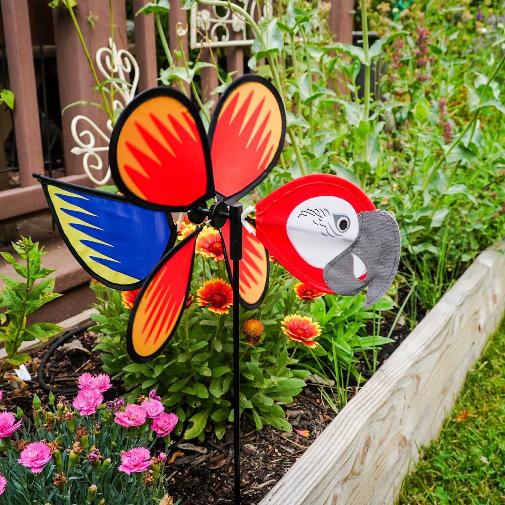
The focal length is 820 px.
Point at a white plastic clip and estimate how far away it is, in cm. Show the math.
Pixel: (245, 222)
Opposite edges: (247, 207), (249, 232)
Apparent span = √((249 - 247)² + (232 - 207)²) = 25 px
Physical span ≈ 3.4 cm
Depth = focal length · physical span / apparent span = 820 · 3.4 / 25 = 111.5 cm
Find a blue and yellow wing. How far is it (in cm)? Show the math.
Pixel: (109, 233)
Opposite edges: (38, 179), (156, 262)
Apparent span = √((156 - 38)² + (262 - 179)²) = 144 px
Physical span ≈ 19.0 cm
Depth = focal length · physical span / apparent span = 820 · 19.0 / 144 = 108.2 cm
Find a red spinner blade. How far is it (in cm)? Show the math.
Pixel: (161, 302)
Opposite edges: (135, 361), (201, 226)
Apparent span = √((201 - 135)² + (361 - 226)²) = 150 px
Physical span ≈ 18.7 cm
Depth = focal length · physical span / apparent span = 820 · 18.7 / 150 = 102.2 cm
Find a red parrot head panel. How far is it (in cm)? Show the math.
Pixel: (331, 236)
Opposite edges: (265, 198), (395, 273)
Apparent span = √((395 - 265)² + (273 - 198)²) = 150 px
Physical span ≈ 19.5 cm
Depth = focal length · physical span / apparent span = 820 · 19.5 / 150 = 106.6 cm
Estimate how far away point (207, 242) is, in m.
1.19
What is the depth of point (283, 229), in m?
1.06
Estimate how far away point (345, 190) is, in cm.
105.4
